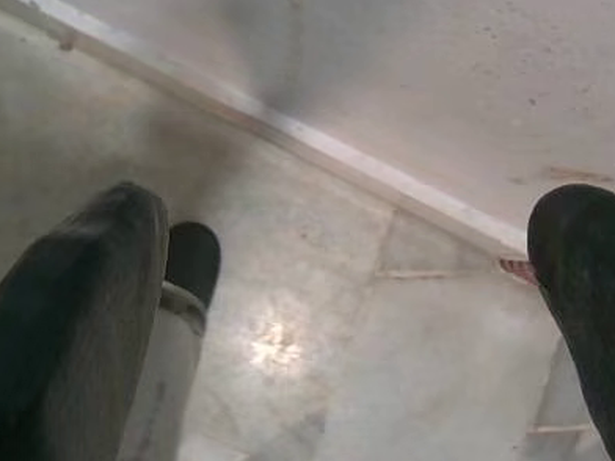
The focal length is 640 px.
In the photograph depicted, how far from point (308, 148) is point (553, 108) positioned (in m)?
0.279

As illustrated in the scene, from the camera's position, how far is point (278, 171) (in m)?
0.617

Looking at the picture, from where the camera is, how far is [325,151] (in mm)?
508

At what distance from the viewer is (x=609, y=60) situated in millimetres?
203

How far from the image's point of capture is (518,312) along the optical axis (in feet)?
2.167

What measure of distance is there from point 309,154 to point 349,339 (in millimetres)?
209

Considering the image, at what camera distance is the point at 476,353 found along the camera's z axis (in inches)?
26.07

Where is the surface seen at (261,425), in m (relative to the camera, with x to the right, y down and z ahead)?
(-0.046, 0.192, 0.645)

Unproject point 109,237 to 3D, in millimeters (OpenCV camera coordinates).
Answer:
(-24, 1, 77)

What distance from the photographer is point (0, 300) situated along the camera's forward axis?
6.6 centimetres

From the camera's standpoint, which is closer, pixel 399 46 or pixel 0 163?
pixel 399 46

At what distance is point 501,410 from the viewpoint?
671 mm

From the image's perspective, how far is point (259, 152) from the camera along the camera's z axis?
0.610 meters

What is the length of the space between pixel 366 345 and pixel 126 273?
0.589 m

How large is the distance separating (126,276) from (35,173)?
0.583 metres

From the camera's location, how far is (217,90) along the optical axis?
0.505m

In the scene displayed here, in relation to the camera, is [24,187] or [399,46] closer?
[399,46]

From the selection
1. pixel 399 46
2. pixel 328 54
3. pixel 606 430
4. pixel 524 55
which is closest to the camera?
pixel 606 430

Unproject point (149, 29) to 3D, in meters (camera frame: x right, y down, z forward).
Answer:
(-0.110, -0.141, 0.432)

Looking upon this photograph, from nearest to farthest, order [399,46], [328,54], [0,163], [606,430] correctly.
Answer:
[606,430]
[399,46]
[328,54]
[0,163]

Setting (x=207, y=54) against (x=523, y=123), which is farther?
(x=207, y=54)

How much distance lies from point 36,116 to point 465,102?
45.1cm

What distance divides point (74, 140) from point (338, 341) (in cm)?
32.5
